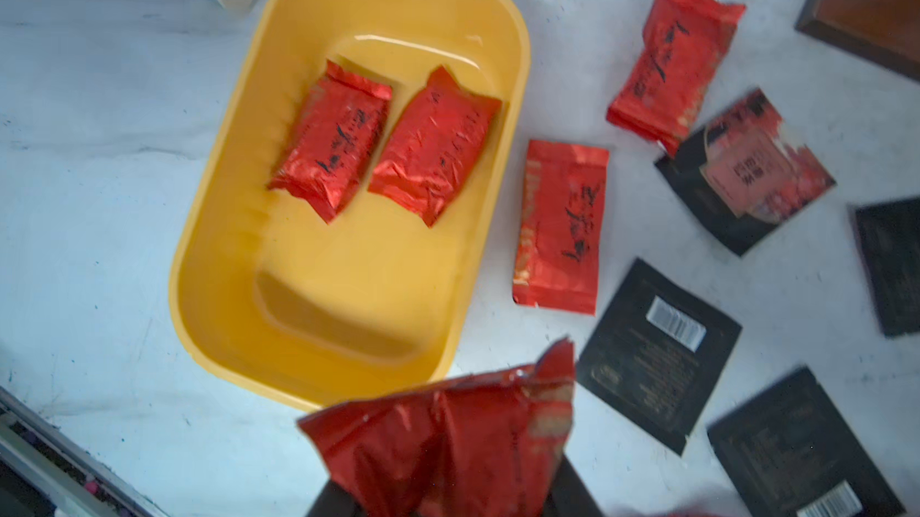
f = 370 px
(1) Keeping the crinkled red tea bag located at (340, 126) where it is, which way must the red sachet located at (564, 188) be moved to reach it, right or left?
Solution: left
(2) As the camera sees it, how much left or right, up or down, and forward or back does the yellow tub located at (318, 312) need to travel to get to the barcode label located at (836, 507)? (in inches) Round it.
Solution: 13 inches right, 4 inches down, 1 inch back
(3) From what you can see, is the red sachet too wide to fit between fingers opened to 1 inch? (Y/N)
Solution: Y
